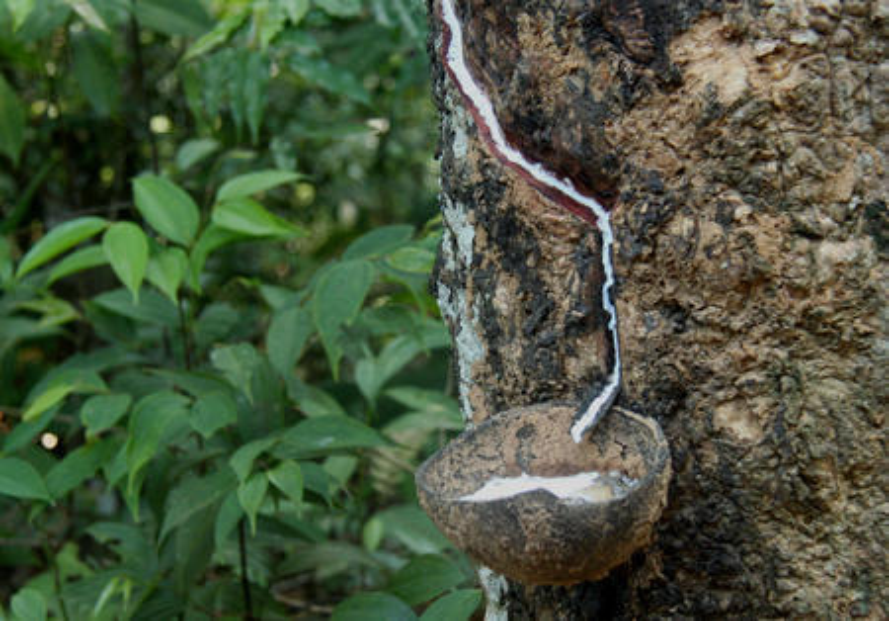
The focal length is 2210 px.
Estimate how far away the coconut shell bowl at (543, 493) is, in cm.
106.3
